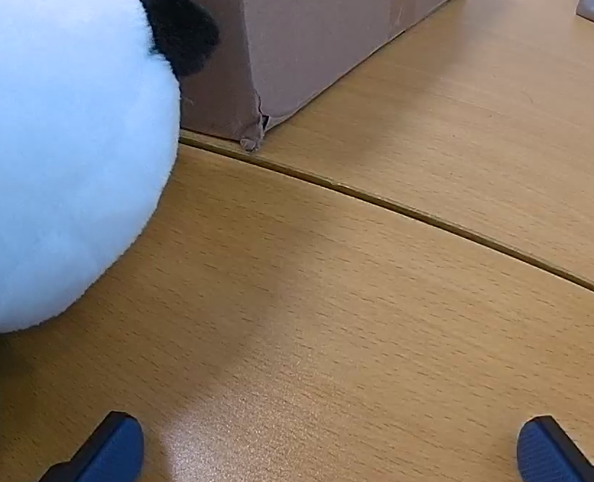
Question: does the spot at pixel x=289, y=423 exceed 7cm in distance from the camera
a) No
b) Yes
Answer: b)

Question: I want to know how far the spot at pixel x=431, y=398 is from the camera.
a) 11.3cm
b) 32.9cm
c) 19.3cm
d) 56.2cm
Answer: a)

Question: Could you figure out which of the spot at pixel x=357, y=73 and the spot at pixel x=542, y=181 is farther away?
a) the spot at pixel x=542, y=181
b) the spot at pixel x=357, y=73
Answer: b)

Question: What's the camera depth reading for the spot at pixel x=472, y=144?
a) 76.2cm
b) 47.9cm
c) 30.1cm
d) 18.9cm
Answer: d)

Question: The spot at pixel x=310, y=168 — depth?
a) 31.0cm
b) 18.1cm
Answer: b)

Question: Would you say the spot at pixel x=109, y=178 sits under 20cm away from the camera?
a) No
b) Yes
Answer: b)

